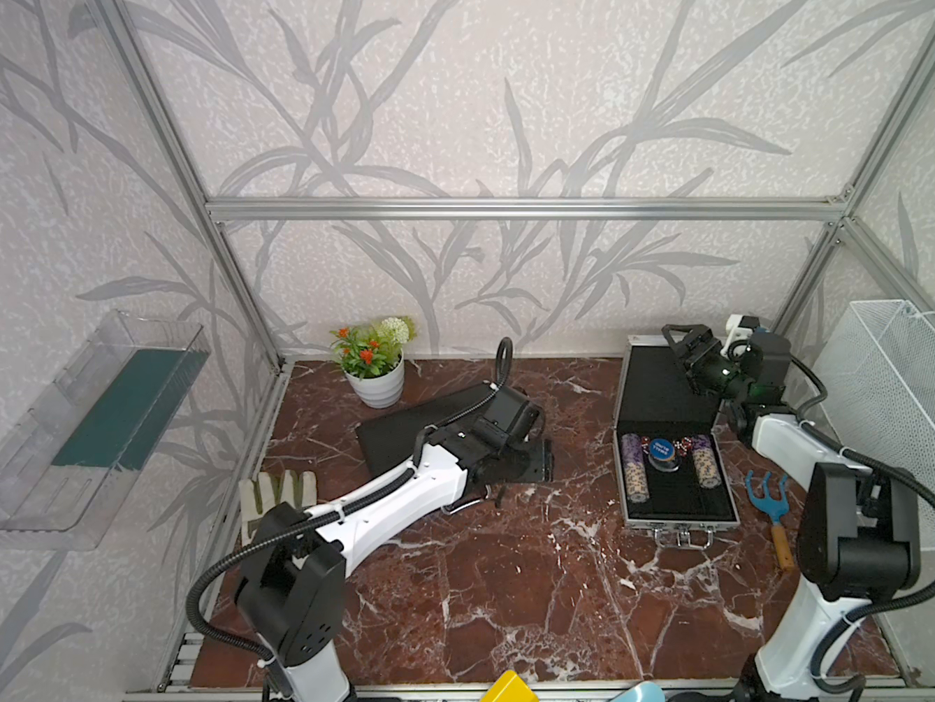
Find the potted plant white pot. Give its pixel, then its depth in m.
(371, 354), 1.029 m
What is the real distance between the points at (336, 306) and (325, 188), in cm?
27.6
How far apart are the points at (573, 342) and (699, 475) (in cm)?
43.2
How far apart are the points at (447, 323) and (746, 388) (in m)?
0.67
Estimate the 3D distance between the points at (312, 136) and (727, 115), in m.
0.70
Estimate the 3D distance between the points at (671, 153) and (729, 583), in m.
0.76
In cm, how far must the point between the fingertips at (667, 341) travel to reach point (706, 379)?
12.2
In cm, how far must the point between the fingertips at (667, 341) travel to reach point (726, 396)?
16.3
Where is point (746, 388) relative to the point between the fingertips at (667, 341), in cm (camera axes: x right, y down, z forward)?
6.1, 9.1, -17.1
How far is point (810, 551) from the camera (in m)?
0.54
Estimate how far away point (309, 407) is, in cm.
114.6
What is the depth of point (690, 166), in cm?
92.5
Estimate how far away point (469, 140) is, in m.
0.89
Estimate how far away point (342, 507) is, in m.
0.50
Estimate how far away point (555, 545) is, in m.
0.94
